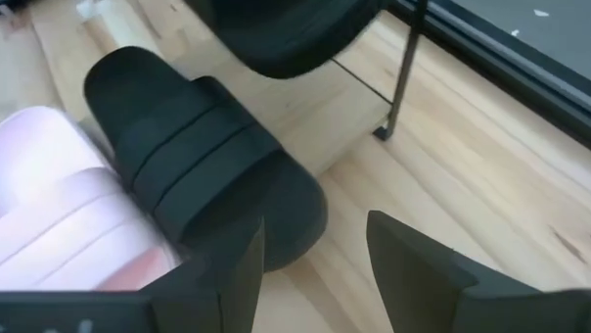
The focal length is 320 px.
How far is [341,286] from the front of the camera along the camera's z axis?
0.25 m

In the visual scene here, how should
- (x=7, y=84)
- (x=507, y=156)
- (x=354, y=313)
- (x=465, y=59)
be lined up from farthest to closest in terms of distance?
(x=7, y=84), (x=465, y=59), (x=507, y=156), (x=354, y=313)

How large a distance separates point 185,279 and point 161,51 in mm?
418

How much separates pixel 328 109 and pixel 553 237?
199 millimetres

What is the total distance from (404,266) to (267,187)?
0.469 feet

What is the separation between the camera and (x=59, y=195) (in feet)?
0.63

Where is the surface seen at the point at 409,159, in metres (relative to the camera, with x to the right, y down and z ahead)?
(0.104, -0.007, 0.291)

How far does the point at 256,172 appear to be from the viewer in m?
0.20

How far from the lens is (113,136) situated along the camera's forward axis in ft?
0.80

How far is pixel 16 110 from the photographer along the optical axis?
0.40 meters

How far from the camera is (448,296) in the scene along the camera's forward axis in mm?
62

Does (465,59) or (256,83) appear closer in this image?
(256,83)

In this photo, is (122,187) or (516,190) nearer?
(122,187)

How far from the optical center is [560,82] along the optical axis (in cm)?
29.0

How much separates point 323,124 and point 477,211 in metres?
0.14

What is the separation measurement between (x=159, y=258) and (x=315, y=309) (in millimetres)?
121

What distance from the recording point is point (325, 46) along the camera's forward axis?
0.402 feet

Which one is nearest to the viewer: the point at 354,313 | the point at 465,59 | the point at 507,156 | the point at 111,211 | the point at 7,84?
the point at 111,211

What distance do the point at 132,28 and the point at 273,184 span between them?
14.68 inches

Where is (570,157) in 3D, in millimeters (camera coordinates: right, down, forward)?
(235, -8, 271)

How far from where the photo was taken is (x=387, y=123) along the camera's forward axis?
0.29m

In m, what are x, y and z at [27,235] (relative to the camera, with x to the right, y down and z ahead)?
(-0.157, 0.040, 0.182)
